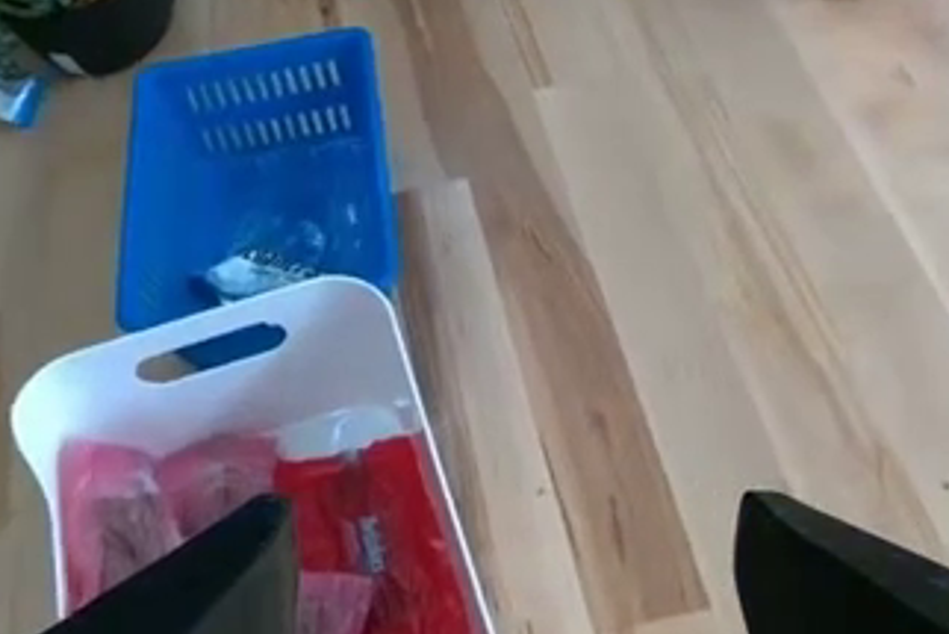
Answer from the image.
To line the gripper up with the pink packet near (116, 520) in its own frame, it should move 13.5cm to the left and 12.6cm down.
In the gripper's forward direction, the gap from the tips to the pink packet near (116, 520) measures 22.5cm.
